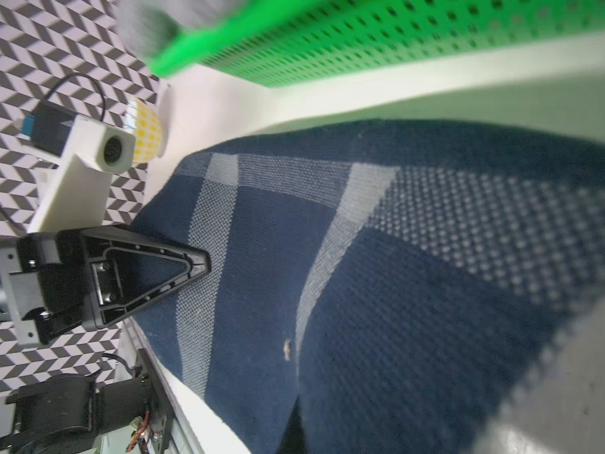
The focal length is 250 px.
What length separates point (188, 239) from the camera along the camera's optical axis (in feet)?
0.64

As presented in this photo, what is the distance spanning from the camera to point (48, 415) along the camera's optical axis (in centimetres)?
31.4

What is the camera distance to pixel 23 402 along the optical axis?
0.32m

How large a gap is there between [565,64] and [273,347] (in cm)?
19.3

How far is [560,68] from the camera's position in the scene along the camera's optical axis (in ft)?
0.33

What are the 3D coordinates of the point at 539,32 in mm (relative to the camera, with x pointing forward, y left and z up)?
(100, -94, 72)

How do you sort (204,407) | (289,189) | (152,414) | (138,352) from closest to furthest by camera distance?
(289,189), (204,407), (152,414), (138,352)

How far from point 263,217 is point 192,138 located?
0.27 m

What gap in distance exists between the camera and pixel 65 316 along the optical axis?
17.7 centimetres

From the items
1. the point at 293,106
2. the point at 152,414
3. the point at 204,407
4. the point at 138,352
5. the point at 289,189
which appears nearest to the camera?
the point at 289,189

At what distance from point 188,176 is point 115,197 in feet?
1.44

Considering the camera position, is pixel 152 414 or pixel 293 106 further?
pixel 152 414

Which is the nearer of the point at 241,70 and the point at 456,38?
the point at 456,38

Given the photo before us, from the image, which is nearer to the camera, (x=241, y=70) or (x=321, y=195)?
(x=321, y=195)

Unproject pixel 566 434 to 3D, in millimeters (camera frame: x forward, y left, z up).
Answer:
(77, -83, -61)

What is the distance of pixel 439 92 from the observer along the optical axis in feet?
0.43

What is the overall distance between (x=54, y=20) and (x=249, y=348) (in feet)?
2.29

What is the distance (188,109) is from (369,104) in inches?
13.04

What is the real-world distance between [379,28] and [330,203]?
78mm

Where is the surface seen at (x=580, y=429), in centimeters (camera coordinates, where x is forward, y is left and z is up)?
(7.6, -8.6, -5.8)

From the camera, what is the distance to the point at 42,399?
323 mm

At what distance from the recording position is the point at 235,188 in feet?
0.61

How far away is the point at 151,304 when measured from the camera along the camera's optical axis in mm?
192
